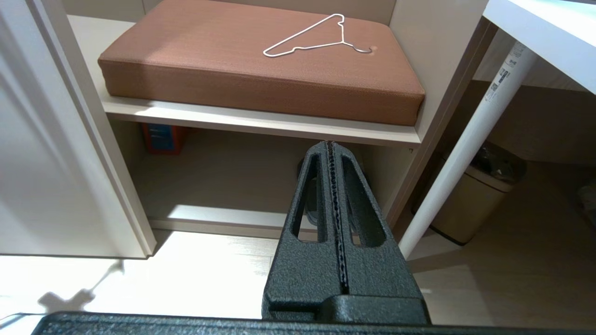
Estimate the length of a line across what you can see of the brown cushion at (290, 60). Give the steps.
Actual span: about 66.0 cm
Endpoints: (113, 43), (414, 73)
Apparent span = sqrt((414 - 113)^2 + (73 - 43)^2) = 302 px
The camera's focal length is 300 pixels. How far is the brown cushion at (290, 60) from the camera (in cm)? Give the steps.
Depth = focal length * actual span / apparent span = 300 * 66.0 / 302 = 65.6 cm
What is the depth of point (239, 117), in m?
0.638
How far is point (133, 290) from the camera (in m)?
0.758
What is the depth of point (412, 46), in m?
0.727
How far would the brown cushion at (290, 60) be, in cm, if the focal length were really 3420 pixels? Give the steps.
Depth = focal length * actual span / apparent span = 3420 * 66.0 / 302 = 747.4 cm
